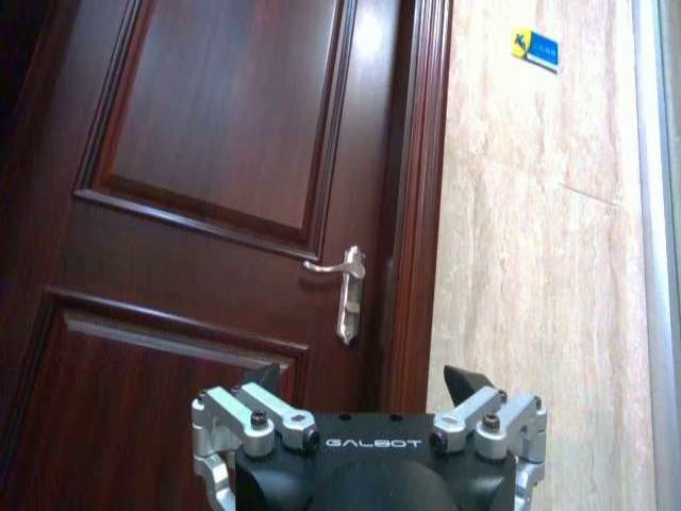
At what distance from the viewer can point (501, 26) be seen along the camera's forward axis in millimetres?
752

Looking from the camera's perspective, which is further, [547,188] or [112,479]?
[547,188]

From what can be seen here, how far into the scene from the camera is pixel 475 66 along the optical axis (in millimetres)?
717

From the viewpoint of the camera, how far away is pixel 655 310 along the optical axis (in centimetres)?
68.6

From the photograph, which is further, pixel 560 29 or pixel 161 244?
pixel 560 29

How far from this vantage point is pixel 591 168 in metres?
0.74

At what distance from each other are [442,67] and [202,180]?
492mm

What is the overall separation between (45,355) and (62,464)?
5.17 inches

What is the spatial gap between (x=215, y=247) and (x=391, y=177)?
1.170ft

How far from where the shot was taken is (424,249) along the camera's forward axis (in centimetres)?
60.4

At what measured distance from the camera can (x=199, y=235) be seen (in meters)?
0.63

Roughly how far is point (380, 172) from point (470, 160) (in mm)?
182

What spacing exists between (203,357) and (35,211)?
13.02 inches

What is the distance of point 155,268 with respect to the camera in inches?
23.79

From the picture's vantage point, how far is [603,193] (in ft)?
2.41

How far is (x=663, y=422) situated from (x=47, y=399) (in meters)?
1.06

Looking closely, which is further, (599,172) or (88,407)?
(599,172)

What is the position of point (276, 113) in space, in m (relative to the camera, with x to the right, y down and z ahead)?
(-0.141, -0.222, 0.706)

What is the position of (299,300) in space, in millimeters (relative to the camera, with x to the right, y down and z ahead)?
(-86, 60, 652)

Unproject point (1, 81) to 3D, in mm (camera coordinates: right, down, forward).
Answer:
(-546, -210, 549)

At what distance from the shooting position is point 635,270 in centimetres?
71.5
